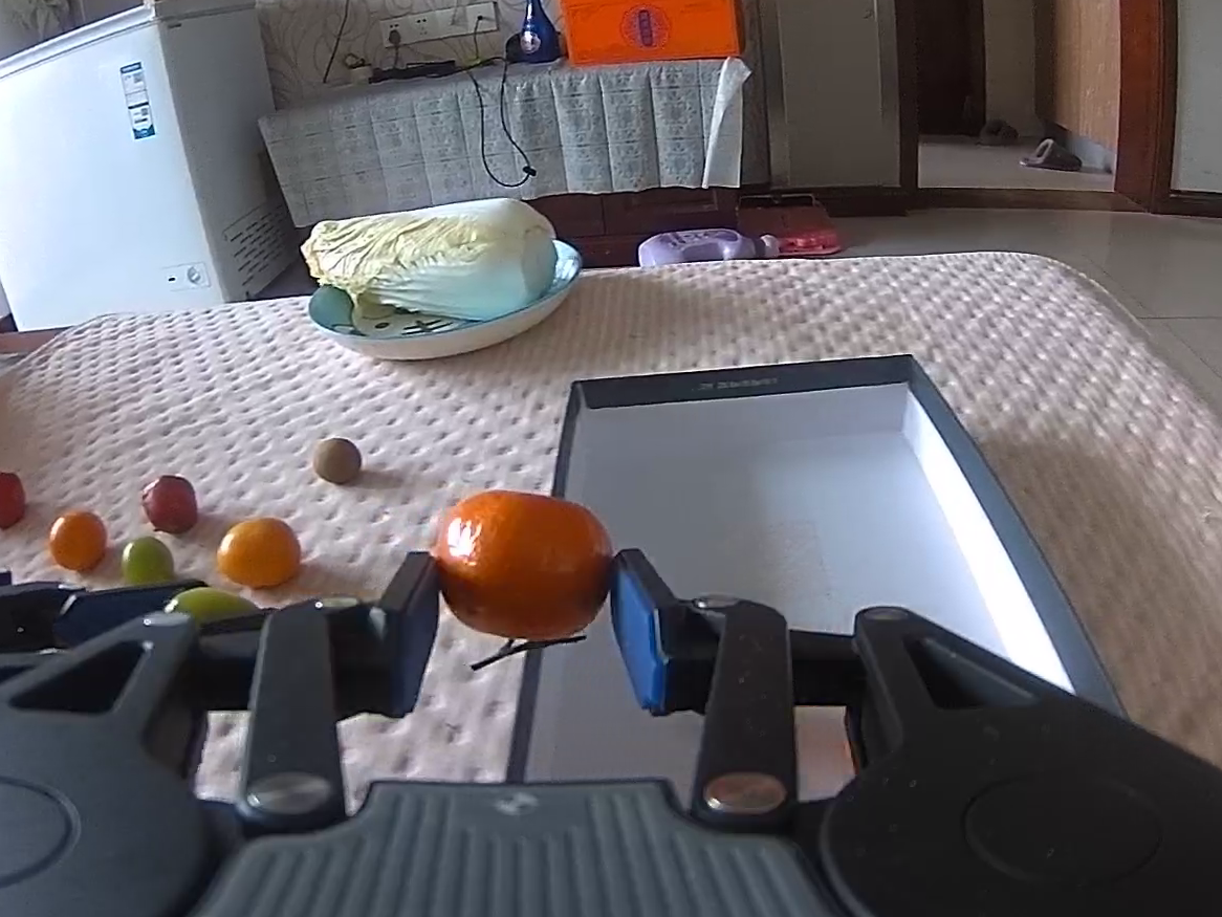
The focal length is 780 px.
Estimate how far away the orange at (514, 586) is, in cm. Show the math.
Actual size: about 2.7 cm
Edge pixels: (504, 638), (533, 492)
Size in pixels = sqrt((533 - 504)^2 + (638 - 492)^2) = 149 px
Distance = focal length * actual size / size in pixels = 780 * 2.7 / 149 = 14.1 cm
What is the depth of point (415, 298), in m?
0.54
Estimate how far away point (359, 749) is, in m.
0.25
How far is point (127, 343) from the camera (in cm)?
64.3
